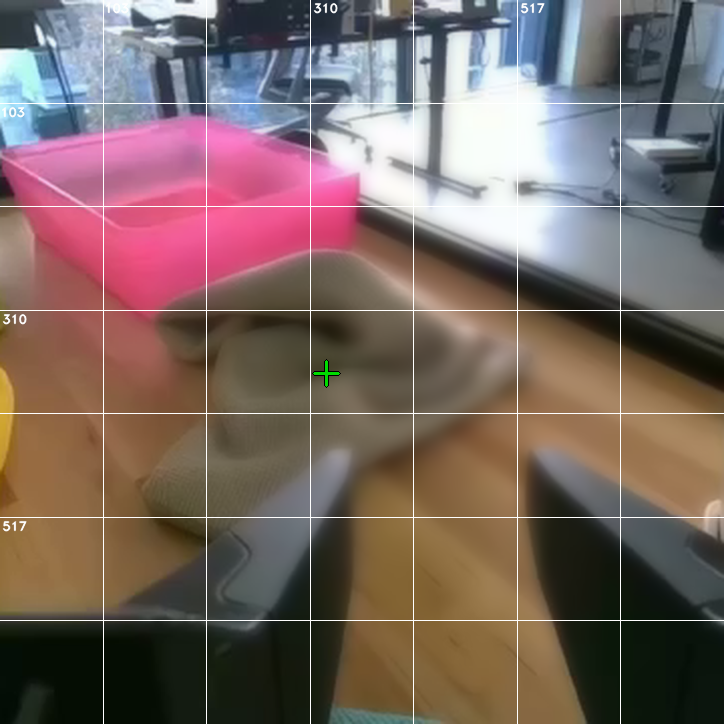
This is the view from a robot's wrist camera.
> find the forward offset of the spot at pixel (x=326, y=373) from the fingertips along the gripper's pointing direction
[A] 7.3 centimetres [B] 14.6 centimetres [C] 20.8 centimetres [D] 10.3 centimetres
C
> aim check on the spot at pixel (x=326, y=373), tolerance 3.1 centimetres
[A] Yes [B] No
B
